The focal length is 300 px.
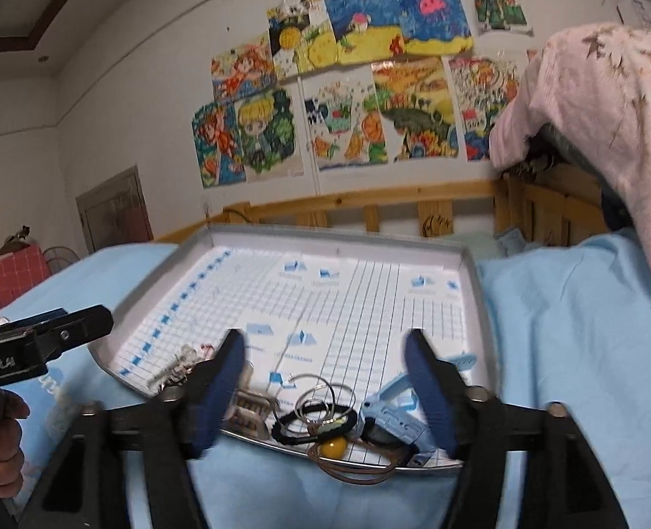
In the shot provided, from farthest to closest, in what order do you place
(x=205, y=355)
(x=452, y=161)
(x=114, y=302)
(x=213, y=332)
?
(x=452, y=161) > (x=114, y=302) > (x=213, y=332) > (x=205, y=355)

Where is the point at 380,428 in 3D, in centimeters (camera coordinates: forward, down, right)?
(14.9, 9.3, 3.1)

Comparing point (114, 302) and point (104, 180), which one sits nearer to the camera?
point (114, 302)

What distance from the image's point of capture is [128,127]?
1.243 meters

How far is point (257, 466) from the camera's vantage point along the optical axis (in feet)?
0.523

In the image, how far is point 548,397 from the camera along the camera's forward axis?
137 mm

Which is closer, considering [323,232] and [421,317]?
[421,317]

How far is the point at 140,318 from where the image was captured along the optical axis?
11.07 inches

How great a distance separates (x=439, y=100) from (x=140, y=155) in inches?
56.36

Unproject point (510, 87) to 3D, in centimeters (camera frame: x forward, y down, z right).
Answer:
(72.8, -59.1, 62.6)

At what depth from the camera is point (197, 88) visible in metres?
1.059

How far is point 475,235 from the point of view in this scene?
2.686ft

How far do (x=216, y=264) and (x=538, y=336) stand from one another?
358 mm

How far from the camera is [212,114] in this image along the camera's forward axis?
3.564 feet

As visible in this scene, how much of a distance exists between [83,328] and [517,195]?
1.014 metres

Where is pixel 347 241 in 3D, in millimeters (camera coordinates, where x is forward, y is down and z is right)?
(354, -28, 26)

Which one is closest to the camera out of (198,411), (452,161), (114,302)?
(198,411)

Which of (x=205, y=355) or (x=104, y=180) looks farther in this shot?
(x=104, y=180)

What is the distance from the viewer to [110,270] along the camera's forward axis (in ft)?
1.119

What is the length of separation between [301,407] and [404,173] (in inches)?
36.06

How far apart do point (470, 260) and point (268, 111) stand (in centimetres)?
100.4

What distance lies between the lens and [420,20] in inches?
28.68

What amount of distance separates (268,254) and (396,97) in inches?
31.65
